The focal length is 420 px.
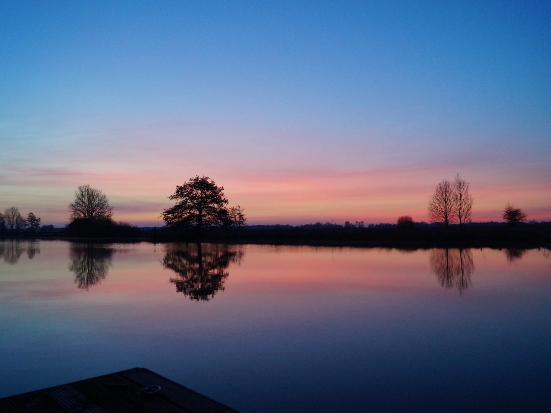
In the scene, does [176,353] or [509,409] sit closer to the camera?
[509,409]

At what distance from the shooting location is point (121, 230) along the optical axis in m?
51.9

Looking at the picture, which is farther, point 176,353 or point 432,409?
point 176,353

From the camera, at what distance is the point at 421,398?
14.6ft

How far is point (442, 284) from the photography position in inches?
469

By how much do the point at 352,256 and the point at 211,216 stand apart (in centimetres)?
2164

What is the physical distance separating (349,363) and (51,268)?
15.5 meters

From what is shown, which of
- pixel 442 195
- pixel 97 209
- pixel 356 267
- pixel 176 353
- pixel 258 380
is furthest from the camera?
pixel 97 209

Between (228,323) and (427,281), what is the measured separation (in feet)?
24.3

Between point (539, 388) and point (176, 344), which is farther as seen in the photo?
point (176, 344)

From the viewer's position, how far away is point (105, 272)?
15.4m

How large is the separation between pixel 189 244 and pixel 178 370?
3153 cm

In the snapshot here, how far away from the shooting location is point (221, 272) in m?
15.4

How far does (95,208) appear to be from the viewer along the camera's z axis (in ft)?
198

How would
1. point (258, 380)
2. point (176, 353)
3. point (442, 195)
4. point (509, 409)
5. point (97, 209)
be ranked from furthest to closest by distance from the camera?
point (97, 209)
point (442, 195)
point (176, 353)
point (258, 380)
point (509, 409)

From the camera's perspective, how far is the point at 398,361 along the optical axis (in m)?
5.56

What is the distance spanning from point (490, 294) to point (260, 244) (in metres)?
25.9

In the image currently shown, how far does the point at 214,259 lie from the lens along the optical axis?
67.6 ft

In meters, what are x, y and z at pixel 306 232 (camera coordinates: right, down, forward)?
(3.30, 2.74, 43.96)

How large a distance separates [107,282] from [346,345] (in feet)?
30.4

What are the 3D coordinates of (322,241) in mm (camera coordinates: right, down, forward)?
(4319, 3209, 37965)

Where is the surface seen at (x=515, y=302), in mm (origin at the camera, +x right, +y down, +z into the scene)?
(5463, 2190, 9342)

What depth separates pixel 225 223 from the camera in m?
41.1
